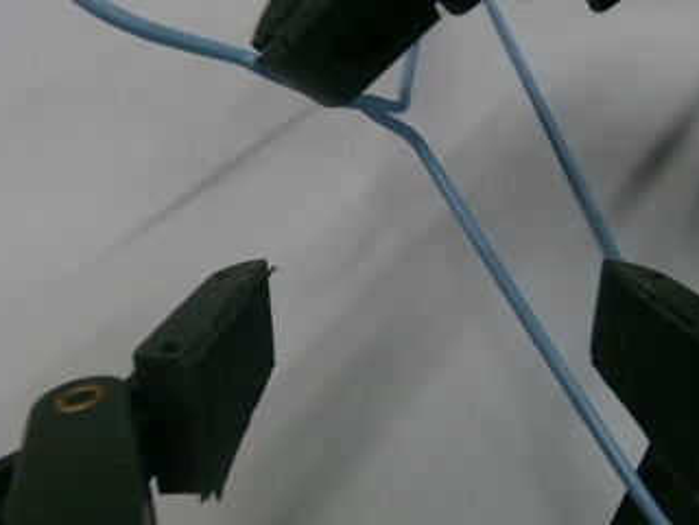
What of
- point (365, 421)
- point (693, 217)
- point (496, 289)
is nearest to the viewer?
point (365, 421)

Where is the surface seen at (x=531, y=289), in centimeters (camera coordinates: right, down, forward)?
(7.2, 1.1, 18.3)

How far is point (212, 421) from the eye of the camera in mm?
73

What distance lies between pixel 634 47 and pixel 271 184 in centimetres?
23.0

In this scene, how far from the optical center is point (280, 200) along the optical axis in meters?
0.196

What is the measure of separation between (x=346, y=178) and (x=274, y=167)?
3.1cm

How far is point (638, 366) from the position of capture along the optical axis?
0.081 m

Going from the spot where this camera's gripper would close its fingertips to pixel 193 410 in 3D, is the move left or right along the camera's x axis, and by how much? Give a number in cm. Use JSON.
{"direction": "left", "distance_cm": 4.0}

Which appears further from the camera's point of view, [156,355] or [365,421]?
[365,421]

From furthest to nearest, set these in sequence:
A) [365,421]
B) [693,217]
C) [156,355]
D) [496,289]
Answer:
[693,217], [496,289], [365,421], [156,355]

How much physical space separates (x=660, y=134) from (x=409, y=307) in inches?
6.65

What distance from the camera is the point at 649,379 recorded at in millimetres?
78

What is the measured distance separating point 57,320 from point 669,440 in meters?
0.177

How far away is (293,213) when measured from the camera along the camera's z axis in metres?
0.193

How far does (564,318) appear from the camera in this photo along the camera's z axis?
178 millimetres

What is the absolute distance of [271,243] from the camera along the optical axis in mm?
186

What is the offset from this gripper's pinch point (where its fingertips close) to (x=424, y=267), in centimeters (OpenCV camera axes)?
(1.2, -0.5, 7.2)

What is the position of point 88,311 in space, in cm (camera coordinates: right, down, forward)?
(-8.9, 1.7, 16.8)

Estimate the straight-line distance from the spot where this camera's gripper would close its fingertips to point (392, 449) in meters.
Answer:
0.066

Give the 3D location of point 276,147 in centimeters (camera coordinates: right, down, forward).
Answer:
(-3.1, -5.0, 21.0)

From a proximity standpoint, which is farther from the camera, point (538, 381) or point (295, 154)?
point (295, 154)

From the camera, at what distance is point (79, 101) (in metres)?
0.214

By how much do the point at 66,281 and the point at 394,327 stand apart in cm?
11.7

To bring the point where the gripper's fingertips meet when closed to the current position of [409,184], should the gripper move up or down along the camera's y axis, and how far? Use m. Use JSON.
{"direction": "up", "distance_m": 0.041}

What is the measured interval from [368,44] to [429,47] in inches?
6.12

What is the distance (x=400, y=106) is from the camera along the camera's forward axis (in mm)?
225
